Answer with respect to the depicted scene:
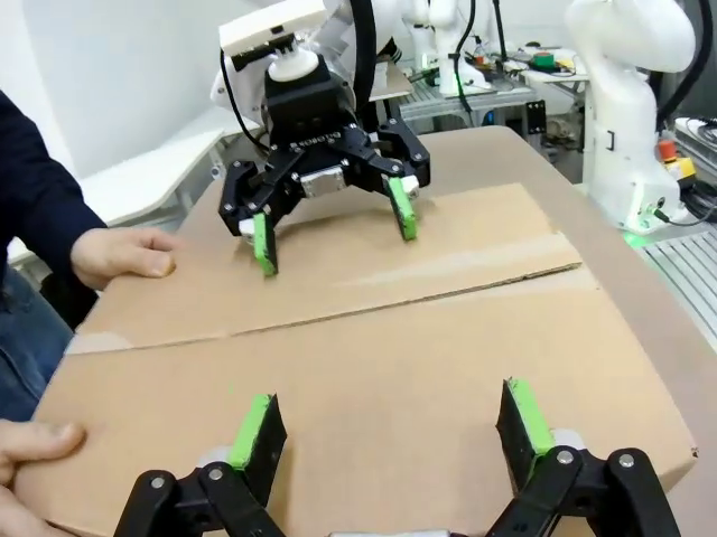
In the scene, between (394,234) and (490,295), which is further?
(394,234)

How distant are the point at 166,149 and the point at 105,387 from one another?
122.1cm

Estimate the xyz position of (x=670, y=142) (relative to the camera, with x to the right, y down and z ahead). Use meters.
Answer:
(0.632, -0.268, 0.619)

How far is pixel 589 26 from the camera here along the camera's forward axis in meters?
0.47

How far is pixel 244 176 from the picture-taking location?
0.29 metres

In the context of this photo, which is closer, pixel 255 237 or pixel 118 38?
pixel 255 237

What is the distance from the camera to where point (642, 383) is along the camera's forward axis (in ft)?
0.46

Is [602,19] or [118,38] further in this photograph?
[118,38]

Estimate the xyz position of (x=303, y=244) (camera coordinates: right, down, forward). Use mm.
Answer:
(-39, -21, 287)

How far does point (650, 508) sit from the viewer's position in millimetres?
66

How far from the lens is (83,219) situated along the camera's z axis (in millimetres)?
332

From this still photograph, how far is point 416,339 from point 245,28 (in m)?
0.21

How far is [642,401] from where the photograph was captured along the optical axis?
0.14 metres

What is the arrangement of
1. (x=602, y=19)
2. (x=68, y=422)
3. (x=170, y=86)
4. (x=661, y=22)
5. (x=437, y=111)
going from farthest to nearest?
(x=170, y=86)
(x=437, y=111)
(x=602, y=19)
(x=661, y=22)
(x=68, y=422)

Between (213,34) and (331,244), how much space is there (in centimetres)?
284.8

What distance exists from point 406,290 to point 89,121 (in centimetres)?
186.1

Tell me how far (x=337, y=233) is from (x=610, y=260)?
0.912 ft

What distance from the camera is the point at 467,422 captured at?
0.499ft

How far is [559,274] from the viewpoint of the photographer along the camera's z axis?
0.677ft

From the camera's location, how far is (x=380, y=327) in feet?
0.67

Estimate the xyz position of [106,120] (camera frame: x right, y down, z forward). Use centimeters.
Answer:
(-118.6, -72.9, 156.5)

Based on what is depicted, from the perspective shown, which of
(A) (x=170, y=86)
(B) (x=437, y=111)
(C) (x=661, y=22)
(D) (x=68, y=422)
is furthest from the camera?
(A) (x=170, y=86)

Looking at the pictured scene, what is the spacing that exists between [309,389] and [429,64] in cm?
201.7
